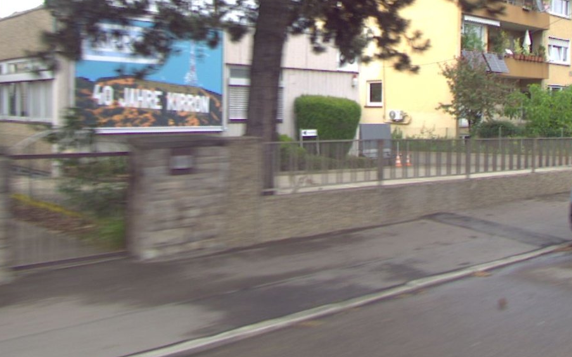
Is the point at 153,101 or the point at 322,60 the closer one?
the point at 153,101

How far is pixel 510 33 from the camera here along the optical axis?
36.3 m

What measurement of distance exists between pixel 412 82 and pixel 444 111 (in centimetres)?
234

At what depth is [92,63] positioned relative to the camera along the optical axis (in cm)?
1695

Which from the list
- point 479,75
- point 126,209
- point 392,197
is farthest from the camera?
point 479,75

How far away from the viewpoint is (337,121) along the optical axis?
21.7 meters

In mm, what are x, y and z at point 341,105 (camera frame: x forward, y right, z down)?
(21634, 1916, -2433)

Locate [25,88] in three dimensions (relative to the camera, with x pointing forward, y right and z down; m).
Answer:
(18.15, -7.69, -2.54)

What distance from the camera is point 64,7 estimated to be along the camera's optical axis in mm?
9207

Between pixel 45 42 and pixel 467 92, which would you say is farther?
pixel 467 92

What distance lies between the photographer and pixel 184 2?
1036 cm

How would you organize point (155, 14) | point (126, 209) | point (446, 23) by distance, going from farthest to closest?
point (446, 23)
point (155, 14)
point (126, 209)

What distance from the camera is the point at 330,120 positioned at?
21705 millimetres

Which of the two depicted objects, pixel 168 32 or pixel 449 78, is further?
pixel 449 78

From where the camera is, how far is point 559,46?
127 feet

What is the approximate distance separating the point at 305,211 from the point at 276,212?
0.46 meters

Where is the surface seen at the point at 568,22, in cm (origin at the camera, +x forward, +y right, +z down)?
(3818, 1714, -914)

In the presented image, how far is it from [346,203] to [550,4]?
3050 cm

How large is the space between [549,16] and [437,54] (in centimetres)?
967

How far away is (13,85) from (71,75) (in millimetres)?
4174

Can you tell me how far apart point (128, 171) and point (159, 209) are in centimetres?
47

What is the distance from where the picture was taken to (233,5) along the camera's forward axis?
463 inches

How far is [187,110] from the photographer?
1920 cm
